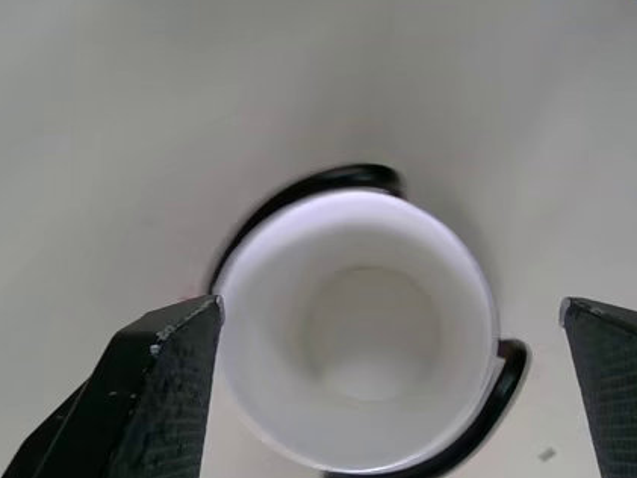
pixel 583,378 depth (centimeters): 9.6
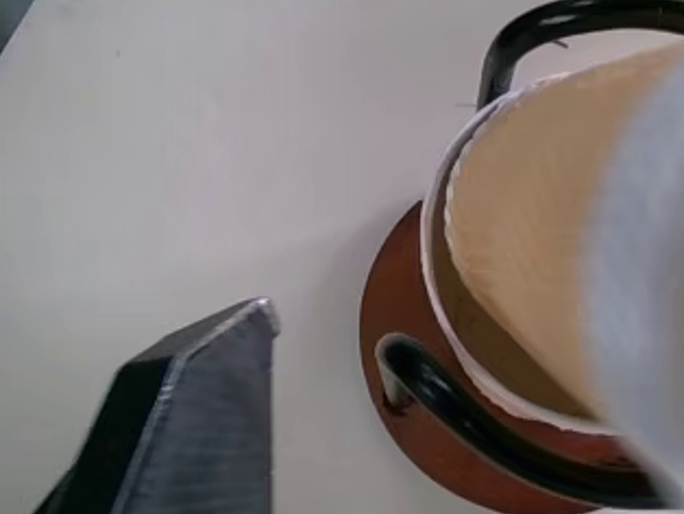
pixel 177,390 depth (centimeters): 7.7
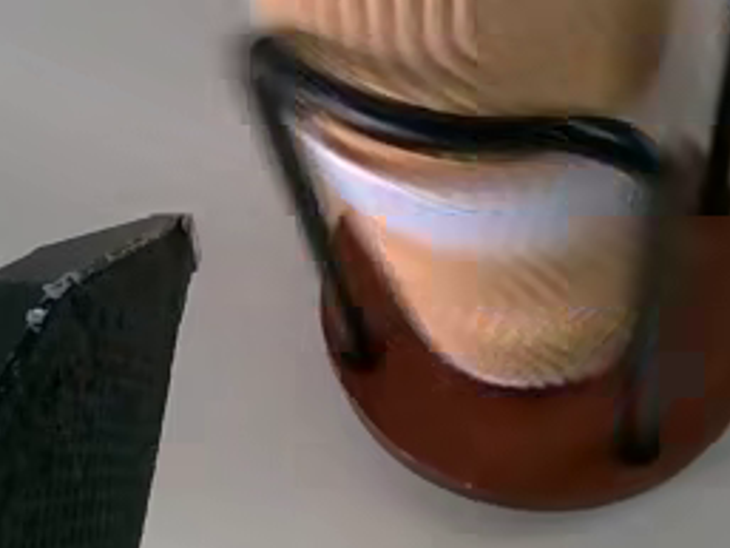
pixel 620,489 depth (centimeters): 23.6
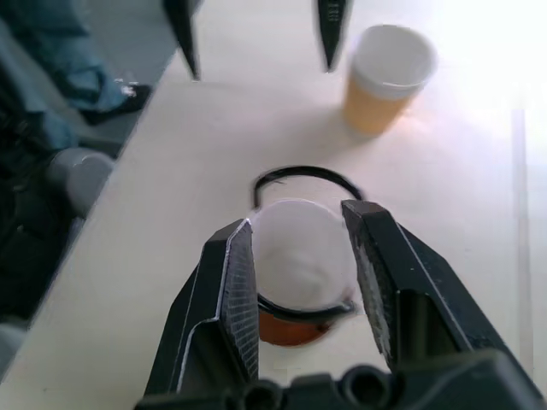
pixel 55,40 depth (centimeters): 93.0
